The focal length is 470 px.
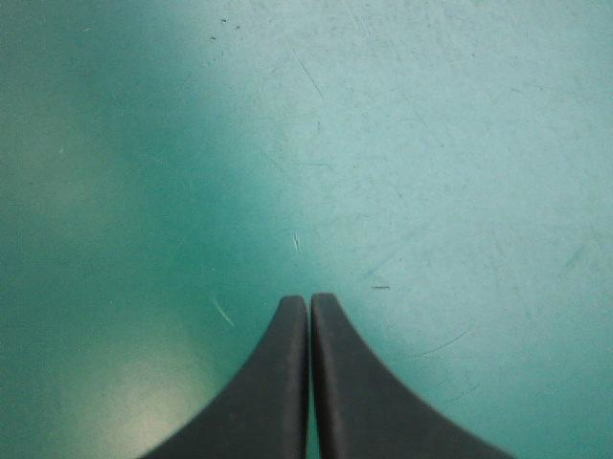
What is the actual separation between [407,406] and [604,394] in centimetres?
21.8

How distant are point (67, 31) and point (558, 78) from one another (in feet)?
0.970

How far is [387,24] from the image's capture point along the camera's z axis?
286 mm

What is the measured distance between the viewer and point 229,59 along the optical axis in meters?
0.287

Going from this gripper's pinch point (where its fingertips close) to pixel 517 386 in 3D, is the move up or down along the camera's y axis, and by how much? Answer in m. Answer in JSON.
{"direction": "down", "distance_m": 0.058}

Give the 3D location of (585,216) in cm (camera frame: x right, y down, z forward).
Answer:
(14.9, 0.6, 25.3)

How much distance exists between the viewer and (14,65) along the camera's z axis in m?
0.296

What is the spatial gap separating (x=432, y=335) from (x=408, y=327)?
0.012 m

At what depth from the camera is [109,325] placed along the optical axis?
10.05 inches

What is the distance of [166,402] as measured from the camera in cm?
24.4

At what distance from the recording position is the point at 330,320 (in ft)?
0.327

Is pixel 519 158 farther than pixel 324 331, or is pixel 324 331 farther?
pixel 519 158

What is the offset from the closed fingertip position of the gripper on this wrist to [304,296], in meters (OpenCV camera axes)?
(-0.001, 0.017, 0.132)

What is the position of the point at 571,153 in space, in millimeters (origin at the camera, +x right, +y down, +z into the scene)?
(147, -29, 261)

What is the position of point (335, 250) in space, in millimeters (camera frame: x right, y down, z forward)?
(18, 24, 257)

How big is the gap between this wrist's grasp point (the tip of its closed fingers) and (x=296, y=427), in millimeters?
54

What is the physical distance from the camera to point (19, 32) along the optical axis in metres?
0.301

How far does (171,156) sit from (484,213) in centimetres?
17.8

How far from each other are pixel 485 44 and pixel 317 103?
0.104 meters

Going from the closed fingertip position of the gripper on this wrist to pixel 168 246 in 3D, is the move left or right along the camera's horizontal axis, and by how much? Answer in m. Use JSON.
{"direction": "left", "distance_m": 0.076}

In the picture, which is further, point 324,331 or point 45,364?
point 45,364

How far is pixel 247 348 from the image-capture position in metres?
0.248

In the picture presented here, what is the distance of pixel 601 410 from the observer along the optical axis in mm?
231

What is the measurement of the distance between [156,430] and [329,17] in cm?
25.1
